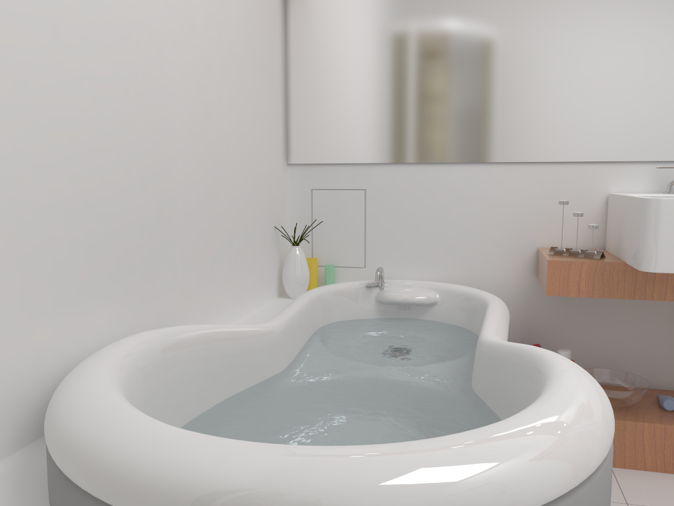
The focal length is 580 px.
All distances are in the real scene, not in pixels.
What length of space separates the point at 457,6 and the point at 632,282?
3.98ft

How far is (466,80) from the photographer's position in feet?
7.49

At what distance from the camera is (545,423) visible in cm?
80

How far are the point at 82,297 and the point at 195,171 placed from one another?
586mm

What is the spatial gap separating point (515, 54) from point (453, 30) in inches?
10.0

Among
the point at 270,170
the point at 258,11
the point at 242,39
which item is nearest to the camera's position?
the point at 242,39

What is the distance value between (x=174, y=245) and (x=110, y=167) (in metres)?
0.34

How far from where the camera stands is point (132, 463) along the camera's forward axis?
723 millimetres

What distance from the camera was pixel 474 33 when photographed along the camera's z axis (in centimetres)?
226

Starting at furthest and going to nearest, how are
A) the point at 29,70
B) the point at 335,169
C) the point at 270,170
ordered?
the point at 335,169 > the point at 270,170 > the point at 29,70

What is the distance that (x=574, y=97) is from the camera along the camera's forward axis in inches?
86.6

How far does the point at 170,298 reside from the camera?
5.21 feet

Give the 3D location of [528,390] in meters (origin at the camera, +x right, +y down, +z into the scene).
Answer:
(0.38, 0.27, 1.16)

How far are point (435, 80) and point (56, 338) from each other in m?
1.72

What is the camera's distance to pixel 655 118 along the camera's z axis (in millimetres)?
2142

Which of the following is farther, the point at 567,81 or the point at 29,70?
the point at 567,81

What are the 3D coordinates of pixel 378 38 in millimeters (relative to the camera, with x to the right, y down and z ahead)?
(168, -860, 2343)

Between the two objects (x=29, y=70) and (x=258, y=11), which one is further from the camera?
(x=258, y=11)

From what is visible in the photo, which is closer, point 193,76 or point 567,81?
point 193,76

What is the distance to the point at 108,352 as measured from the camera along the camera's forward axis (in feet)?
3.67

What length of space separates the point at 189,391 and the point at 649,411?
1.61 meters

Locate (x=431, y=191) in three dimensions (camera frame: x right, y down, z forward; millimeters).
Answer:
(385, -251, 2378)

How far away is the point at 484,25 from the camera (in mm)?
2243
